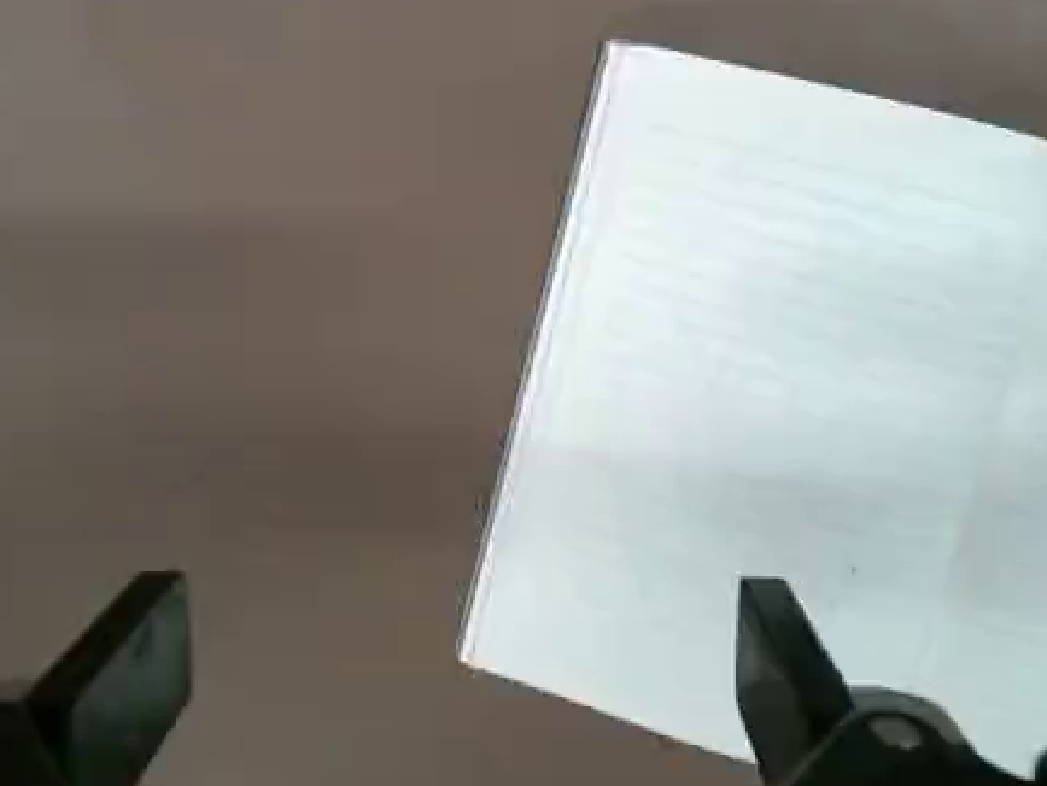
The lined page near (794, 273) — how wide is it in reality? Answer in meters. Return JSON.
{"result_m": 0.14}
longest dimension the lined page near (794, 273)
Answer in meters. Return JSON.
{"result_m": 0.21}
